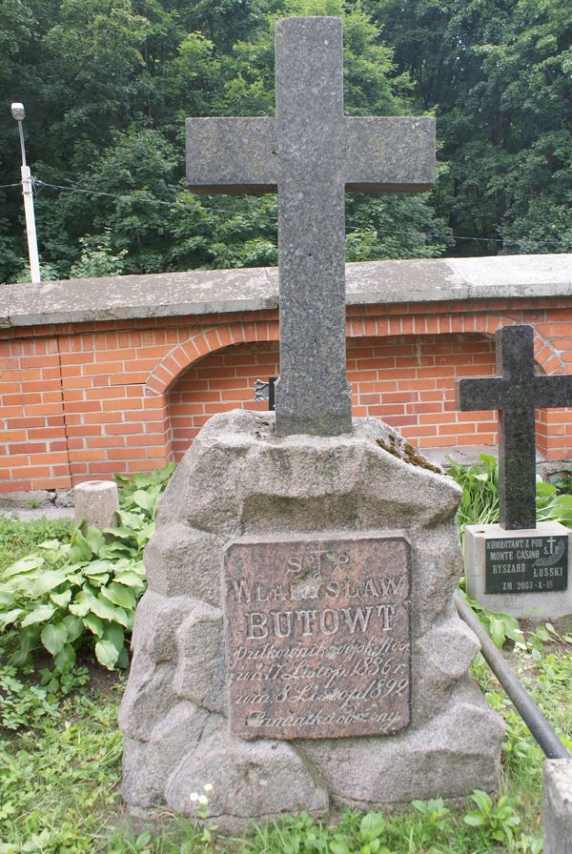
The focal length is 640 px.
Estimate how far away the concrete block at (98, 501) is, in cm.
351.0
